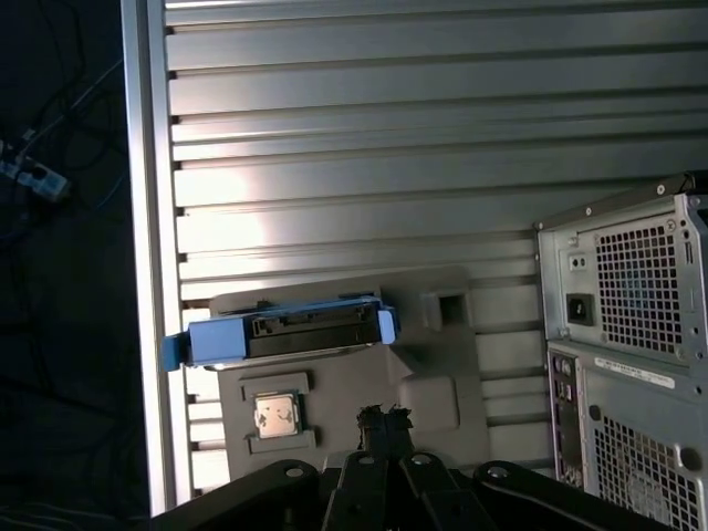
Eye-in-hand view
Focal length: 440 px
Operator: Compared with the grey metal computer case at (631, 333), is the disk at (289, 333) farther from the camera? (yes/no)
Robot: no
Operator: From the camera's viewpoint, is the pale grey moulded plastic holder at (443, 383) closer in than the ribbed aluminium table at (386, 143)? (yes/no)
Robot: yes
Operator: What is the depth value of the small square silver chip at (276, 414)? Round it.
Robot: approx. 35 cm
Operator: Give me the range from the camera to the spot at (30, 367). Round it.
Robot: approx. 111 cm
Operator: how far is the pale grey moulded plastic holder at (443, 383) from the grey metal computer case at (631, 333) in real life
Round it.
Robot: approx. 14 cm
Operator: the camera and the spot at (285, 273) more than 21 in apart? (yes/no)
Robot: no
